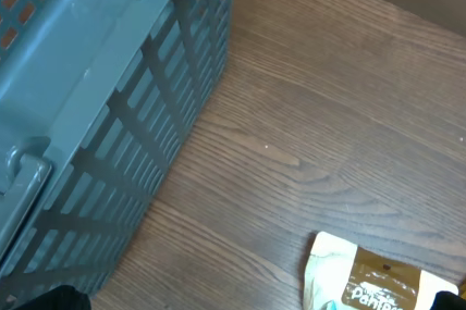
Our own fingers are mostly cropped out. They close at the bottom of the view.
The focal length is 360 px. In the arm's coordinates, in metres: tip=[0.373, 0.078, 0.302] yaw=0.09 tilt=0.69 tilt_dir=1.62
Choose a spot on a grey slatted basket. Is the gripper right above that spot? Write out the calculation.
Grey slatted basket: pixel (63, 73)
Going straight down, the gripper lands at: (243, 275)
Offset right in the picture ≈ -0.220 m
Offset up in the picture ≈ 0.232 m
Picture right, in the arm's axes = (cos(yaw), sin(yaw)) = (cos(0.09), sin(0.09)) = (0.996, 0.090)
Picture up, in the arm's axes = (-sin(yaw), cos(yaw)) = (-0.090, 0.996)
Move = offset right × picture right + offset up × picture up = -0.220 × (0.996, 0.090) + 0.232 × (-0.090, 0.996) = (-0.240, 0.211) m
Goal = tip + move = (0.373, 0.078) + (-0.240, 0.211) = (0.133, 0.289) m
Distance to move = √((-0.240)² + 0.211²) = 0.320 m
Lined up (within 0.02 m)? 0.320 ≥ 0.02, so no
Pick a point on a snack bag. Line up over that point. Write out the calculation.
Snack bag: pixel (378, 292)
Going straight down, the gripper lands at: (243, 275)
Offset right in the picture ≈ 0.133 m
Offset up in the picture ≈ -0.014 m
Picture right, in the arm's axes = (cos(yaw), sin(yaw)) = (cos(0.09), sin(0.09)) = (0.996, 0.090)
Picture up, in the arm's axes = (-sin(yaw), cos(yaw)) = (-0.090, 0.996)
Move = offset right × picture right + offset up × picture up = 0.133 × (0.996, 0.090) + (-0.014) × (-0.090, 0.996) = (0.134, -0.002) m
Goal = tip + move = (0.373, 0.078) + (0.134, -0.002) = (0.507, 0.076) m
Distance to move = √(0.134² + (-0.002)²) = 0.134 m
Already lined up (within 0.02 m)? 0.134 ≥ 0.02, so no
